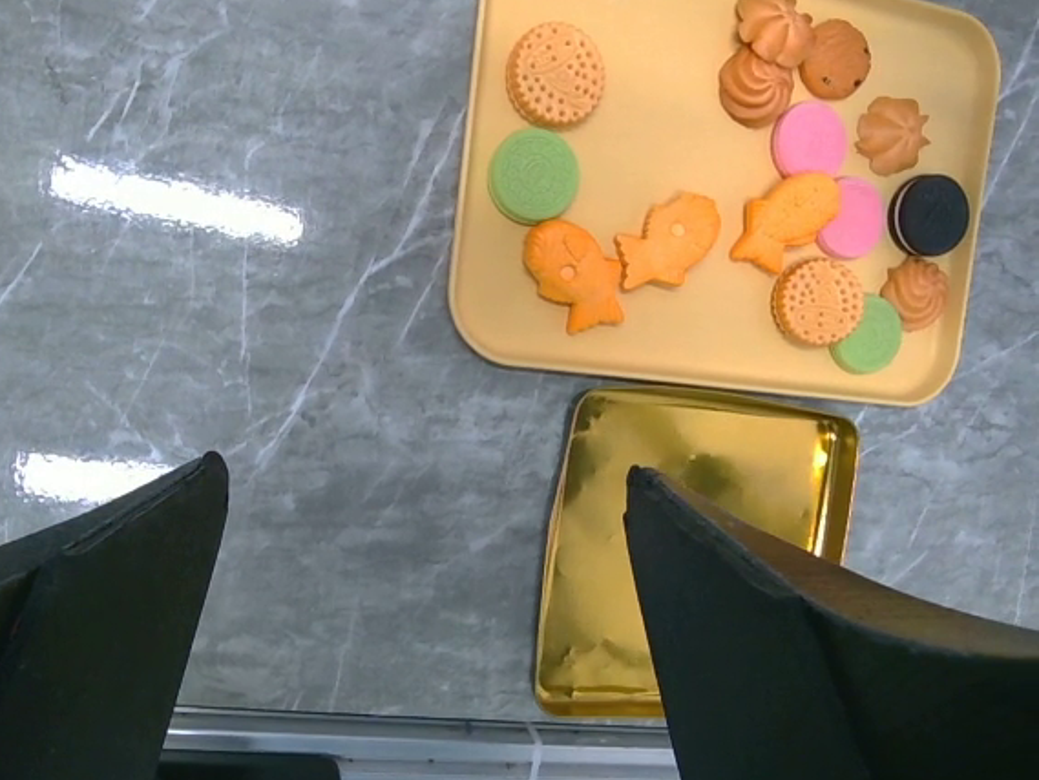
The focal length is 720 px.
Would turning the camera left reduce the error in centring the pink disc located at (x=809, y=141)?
no

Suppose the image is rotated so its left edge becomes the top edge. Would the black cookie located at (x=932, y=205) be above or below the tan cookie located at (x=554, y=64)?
below

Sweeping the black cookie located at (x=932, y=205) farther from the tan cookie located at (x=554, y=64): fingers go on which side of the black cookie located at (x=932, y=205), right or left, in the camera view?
left

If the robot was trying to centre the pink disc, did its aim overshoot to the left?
yes

